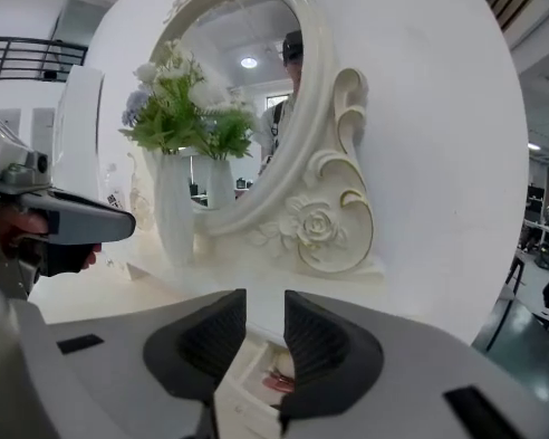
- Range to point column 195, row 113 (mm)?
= 219
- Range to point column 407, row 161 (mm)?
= 202
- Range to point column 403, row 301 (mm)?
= 244
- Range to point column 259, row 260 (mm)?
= 315
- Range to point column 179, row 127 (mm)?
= 220
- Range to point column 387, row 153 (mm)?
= 208
